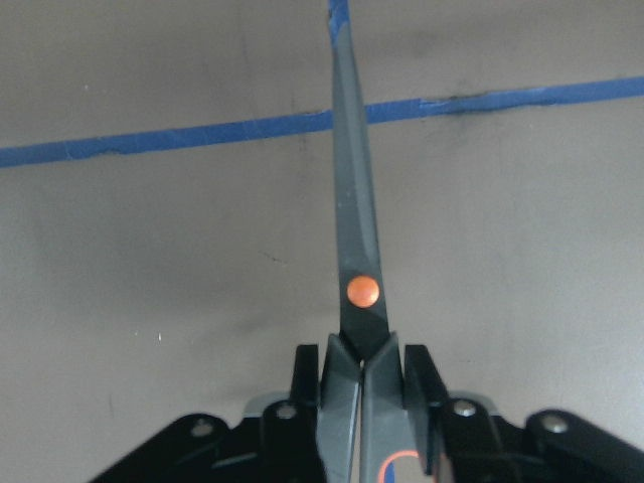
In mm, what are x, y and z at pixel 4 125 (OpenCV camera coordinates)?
(-165, -59, 237)

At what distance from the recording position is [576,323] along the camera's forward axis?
271 millimetres

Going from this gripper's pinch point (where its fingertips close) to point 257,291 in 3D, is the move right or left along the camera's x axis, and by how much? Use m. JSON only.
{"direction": "left", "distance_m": 0.050}

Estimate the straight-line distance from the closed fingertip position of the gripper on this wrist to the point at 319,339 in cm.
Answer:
10.5

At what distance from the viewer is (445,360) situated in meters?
0.269

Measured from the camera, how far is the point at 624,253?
0.266m

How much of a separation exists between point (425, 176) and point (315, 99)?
72mm

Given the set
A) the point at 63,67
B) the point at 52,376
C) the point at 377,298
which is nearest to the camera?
the point at 377,298

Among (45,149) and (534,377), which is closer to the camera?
(45,149)

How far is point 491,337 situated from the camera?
26.9cm

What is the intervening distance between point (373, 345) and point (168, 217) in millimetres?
147

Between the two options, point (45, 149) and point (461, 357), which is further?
point (461, 357)

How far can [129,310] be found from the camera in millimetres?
255

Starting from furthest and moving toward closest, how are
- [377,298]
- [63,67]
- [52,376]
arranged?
[52,376] → [63,67] → [377,298]

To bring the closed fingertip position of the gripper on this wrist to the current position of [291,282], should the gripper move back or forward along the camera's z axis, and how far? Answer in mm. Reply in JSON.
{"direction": "forward", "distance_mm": 98}

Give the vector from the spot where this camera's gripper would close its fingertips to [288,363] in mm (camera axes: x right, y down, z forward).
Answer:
(-34, 12, 106)

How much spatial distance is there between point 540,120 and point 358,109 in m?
0.149

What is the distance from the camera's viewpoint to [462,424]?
0.110 meters

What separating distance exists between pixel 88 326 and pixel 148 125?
11.5 cm

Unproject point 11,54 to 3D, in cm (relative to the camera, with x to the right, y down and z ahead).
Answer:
(-15.8, -9.3, 23.2)

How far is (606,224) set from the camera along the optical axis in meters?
0.263

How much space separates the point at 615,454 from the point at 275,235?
0.187 meters

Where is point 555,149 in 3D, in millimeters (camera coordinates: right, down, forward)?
(126, -50, 255)

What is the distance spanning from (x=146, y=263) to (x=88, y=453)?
11.8cm

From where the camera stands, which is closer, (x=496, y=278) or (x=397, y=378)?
(x=397, y=378)

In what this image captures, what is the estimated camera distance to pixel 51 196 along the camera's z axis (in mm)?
244

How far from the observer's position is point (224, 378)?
0.871ft
